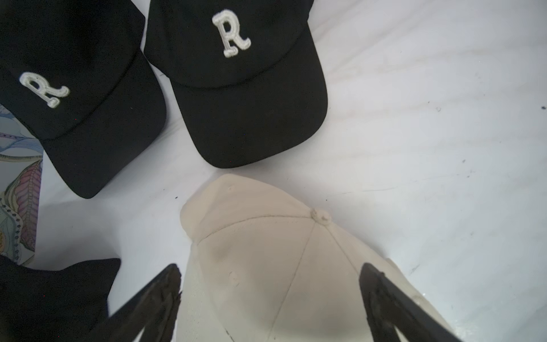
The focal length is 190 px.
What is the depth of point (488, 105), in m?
0.182
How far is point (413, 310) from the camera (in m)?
0.065
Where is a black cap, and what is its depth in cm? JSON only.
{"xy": [234, 52], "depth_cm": 17.1}
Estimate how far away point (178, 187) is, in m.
0.223
